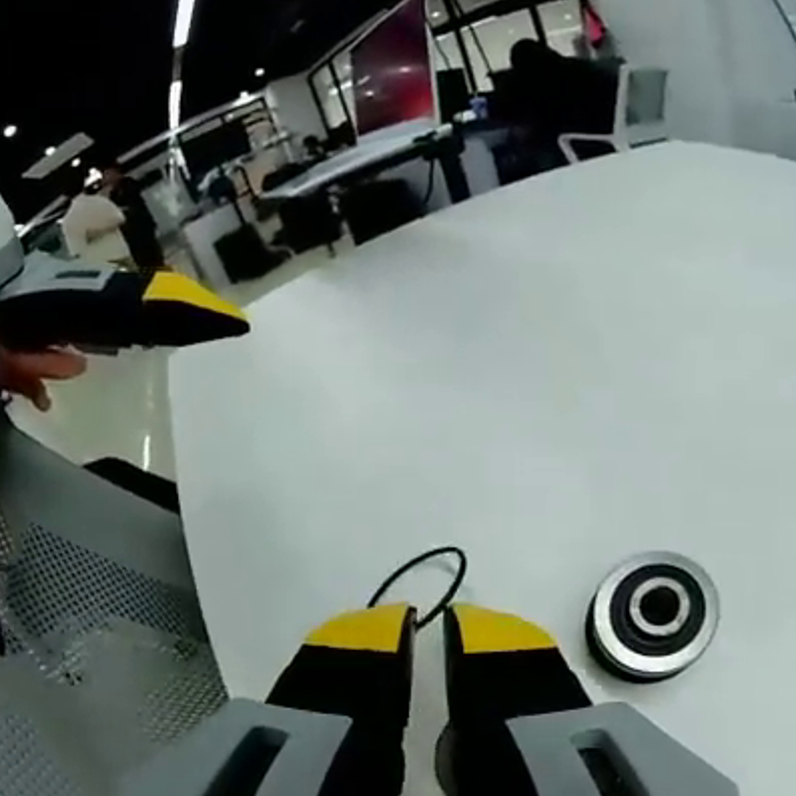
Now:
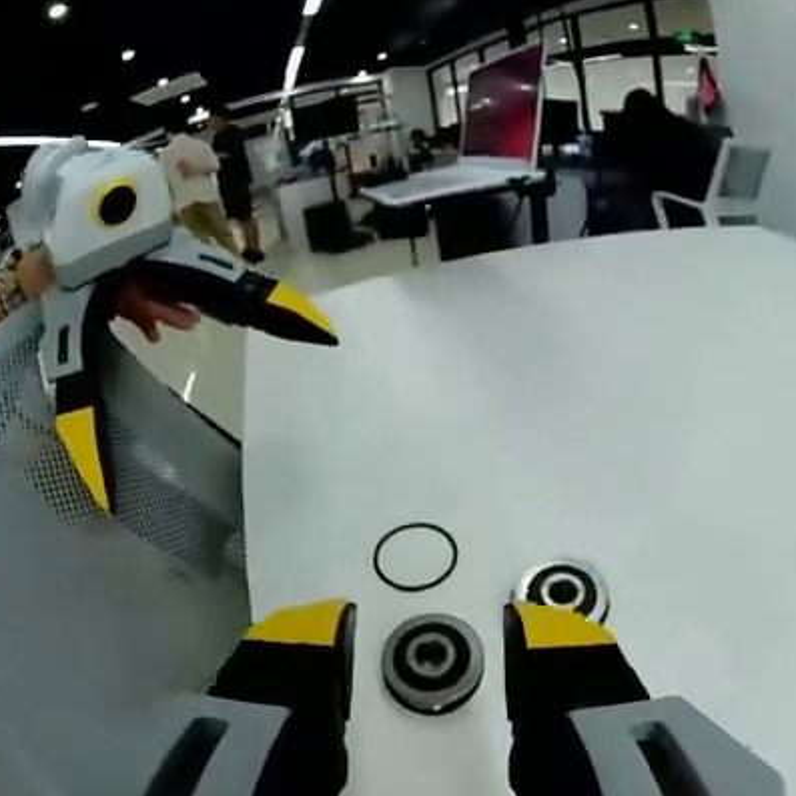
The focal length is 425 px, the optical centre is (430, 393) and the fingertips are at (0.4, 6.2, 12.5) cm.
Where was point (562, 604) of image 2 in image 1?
[658, 621]
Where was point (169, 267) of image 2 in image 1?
[26, 300]
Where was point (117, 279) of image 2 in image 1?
out of view
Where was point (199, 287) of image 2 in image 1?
[67, 314]
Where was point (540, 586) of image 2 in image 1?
[624, 602]
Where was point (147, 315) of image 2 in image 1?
[28, 377]
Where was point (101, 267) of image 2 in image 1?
out of view
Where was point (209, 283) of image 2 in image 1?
[75, 304]
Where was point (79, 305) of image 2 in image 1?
out of view
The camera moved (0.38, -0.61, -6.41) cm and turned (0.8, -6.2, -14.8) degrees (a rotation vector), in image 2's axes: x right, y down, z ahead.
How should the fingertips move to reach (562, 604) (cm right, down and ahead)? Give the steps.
In image 1: (658, 621)
Lens distortion: too large to triangulate
Estimated depth ≈ 15.9 cm
Right of the camera ≈ 5.6 cm
Down from the camera ≈ 9.0 cm
Offset = (right, down, depth) − fingertips = (5.6, 9.0, 15.9) − (0.4, 6.2, 12.5) = (5.2, 2.8, 3.4) cm
Is that point where the fingertips would close? no
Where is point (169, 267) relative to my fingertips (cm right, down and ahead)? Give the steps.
In image 1: (26, 300)
Lens distortion: too large to triangulate
Estimated depth ≈ 20.2 cm
Right of the camera ≈ -14.9 cm
Down from the camera ≈ -7.2 cm
Offset = (right, down, depth) − fingertips = (-14.9, -7.2, 20.2) − (0.4, 6.2, 12.5) = (-15.3, -13.4, 7.7) cm
Is that point where the fingertips would close? no
